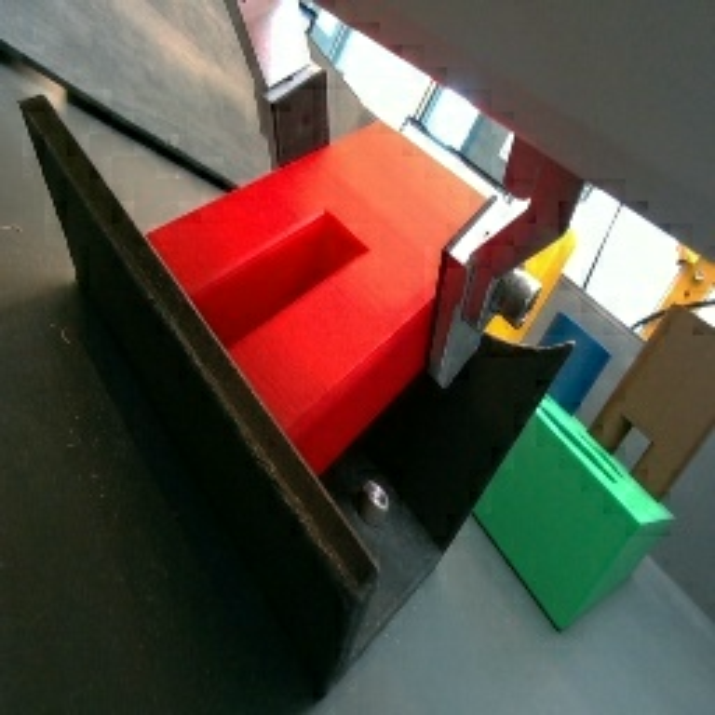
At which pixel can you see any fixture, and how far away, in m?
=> (196,364), 0.08 meters
